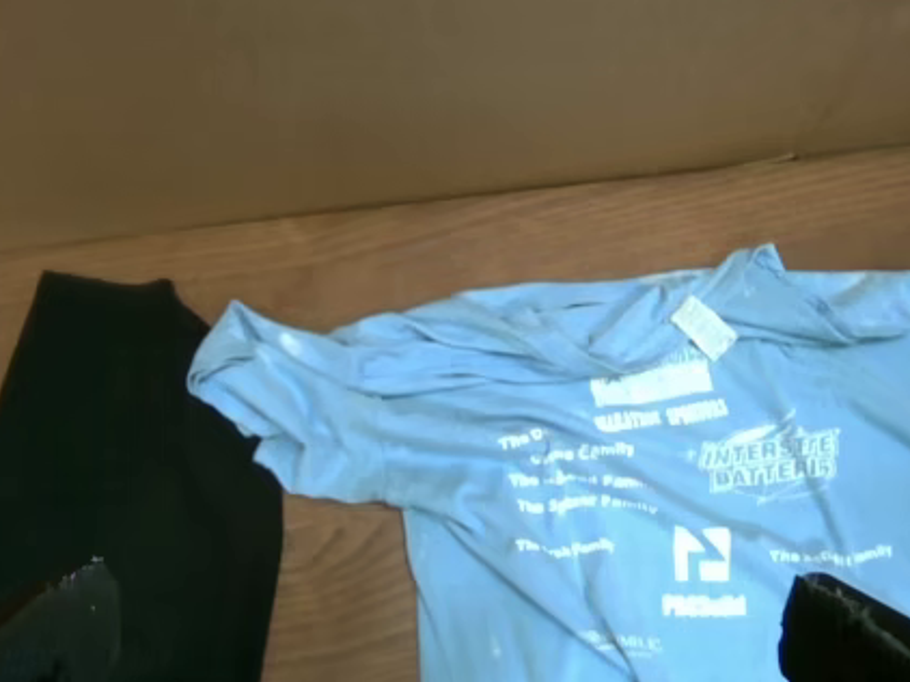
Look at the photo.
fingertips to the T-shirt located at column 626, row 475, forward component along the gripper's axis only? Round it.
0.34 m.
How far is the T-shirt located at column 626, row 475 displaced sideways from the gripper fingers? Round it.
Right: 0.12 m.
